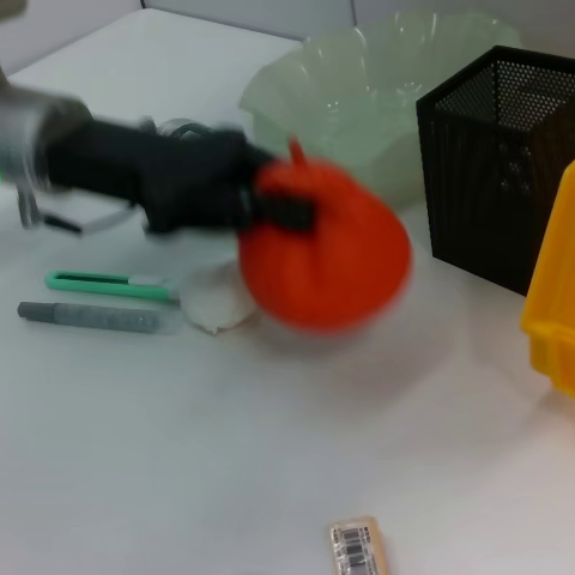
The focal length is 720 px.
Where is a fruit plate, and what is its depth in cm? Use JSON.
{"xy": [345, 84], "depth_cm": 62.7}
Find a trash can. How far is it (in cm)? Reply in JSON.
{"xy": [573, 288], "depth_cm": 31.5}
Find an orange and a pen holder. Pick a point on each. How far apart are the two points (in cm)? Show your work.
Orange: at (325, 256), depth ≈ 35.7 cm
Pen holder: at (500, 168), depth ≈ 37.6 cm
Gap in the image plane ≈ 10.3 cm
Depth gap = 37.6 - 35.7 = 1.9 cm
Straight-line distance = √(gap in the image plane² + depth gap²) = √(10.3² + 1.9²) = 10.5 cm
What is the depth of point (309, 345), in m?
0.43
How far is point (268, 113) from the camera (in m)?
0.58
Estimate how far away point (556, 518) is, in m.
0.32
